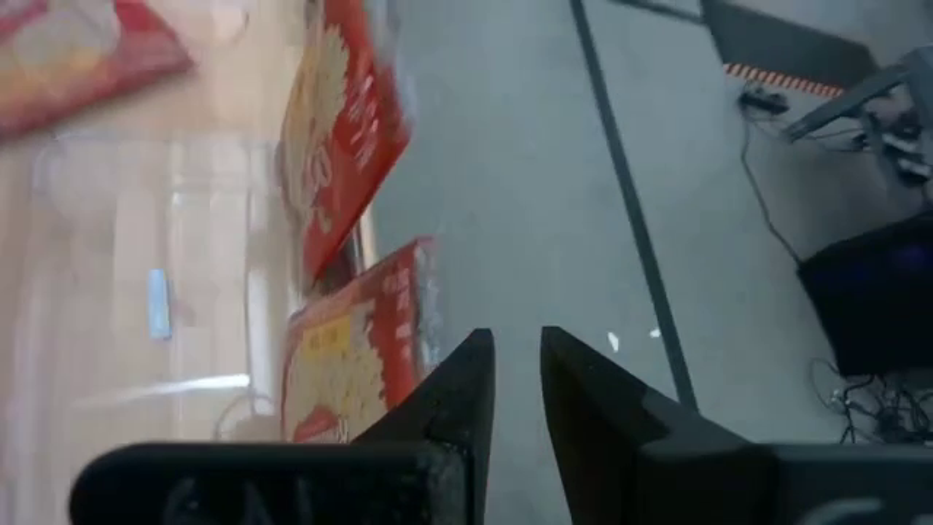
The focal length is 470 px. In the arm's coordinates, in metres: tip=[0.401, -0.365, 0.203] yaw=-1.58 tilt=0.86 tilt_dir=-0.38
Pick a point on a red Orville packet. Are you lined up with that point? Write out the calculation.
Red Orville packet: at (360, 337)
Going straight down, the gripper lands at: (354, 423)
Offset right in the picture ≈ -0.023 m
Offset up in the picture ≈ 0.016 m
Picture right, in the arm's axes = (cos(yaw), sin(yaw)) = (cos(-1.58), sin(-1.58)) = (-0.009, -1.000)
Picture up, in the arm's axes = (-sin(yaw), cos(yaw)) = (1.000, -0.009)
Move = offset right × picture right + offset up × picture up = -0.023 × (-0.009, -1.000) + 0.016 × (1.000, -0.009) = (0.016, 0.023) m
Target = tip + move = (0.401, -0.365) + (0.016, 0.023) = (0.417, -0.342) m
Distance to move = √(0.016² + 0.023²) = 0.028 m
Lined up (within 0.02 m)? 0.028 ≥ 0.02, so no
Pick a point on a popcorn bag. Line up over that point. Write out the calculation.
Popcorn bag: at (347, 114)
Going straight down, the gripper lands at: (354, 423)
Offset right in the picture ≈ -0.040 m
Offset up in the picture ≈ 0.097 m
Picture right, in the arm's axes = (cos(yaw), sin(yaw)) = (cos(-1.58), sin(-1.58)) = (-0.009, -1.000)
Picture up, in the arm's axes = (-sin(yaw), cos(yaw)) = (1.000, -0.009)
Move = offset right × picture right + offset up × picture up = -0.040 × (-0.009, -1.000) + 0.097 × (1.000, -0.009) = (0.097, 0.039) m
Target = tip + move = (0.401, -0.365) + (0.097, 0.039) = (0.498, -0.326) m
Distance to move = √(0.097² + 0.039²) = 0.105 m
Already lined up (within 0.02 m)? 0.105 ≥ 0.02, so no
